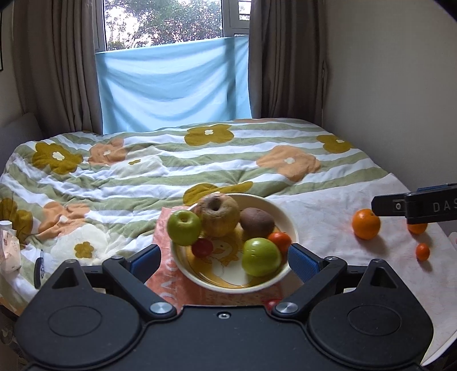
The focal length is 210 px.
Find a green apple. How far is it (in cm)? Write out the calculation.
Position in the image: (183, 224)
Edges: (184, 209), (184, 245)
Size in the image = 245 - 209 = 36 px
Physical size ≈ 5.2 cm
Distance = focal length · physical size / size in the image = 210 · 5.2 / 36 = 30.3 cm
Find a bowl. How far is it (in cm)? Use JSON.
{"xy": [219, 272], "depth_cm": 30.4}
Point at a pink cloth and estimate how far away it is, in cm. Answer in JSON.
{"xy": [167, 282], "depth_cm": 28.8}
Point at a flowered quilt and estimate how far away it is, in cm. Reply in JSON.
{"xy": [86, 197], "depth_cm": 78.4}
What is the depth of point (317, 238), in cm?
34.6
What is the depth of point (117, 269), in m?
0.085
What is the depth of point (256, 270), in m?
0.270
